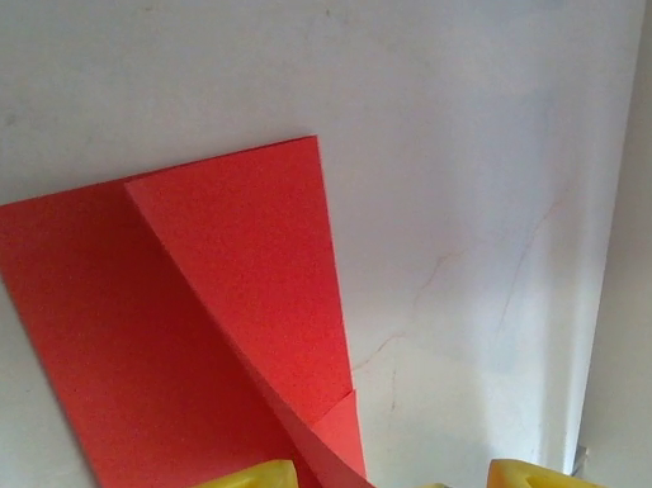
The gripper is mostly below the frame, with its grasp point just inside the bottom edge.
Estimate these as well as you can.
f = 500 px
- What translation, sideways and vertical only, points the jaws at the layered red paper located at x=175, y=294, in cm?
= 5.8 left and 1.5 up
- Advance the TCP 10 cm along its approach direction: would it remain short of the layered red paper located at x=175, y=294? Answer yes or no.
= No
